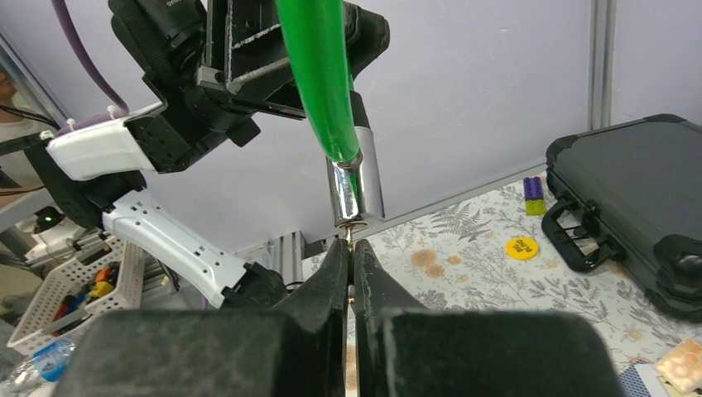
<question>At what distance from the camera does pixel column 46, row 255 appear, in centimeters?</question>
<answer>Approx. 115.6 cm.</answer>
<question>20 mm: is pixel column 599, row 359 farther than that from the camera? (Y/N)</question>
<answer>Y.</answer>
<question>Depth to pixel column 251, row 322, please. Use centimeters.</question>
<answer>Approx. 3.3 cm.</answer>
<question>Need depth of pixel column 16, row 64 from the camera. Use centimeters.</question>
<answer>Approx. 57.7 cm.</answer>
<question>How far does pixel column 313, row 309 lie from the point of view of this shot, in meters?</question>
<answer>Approx. 0.076 m.</answer>
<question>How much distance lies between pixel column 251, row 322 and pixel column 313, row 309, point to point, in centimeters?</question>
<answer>Approx. 4.4 cm.</answer>
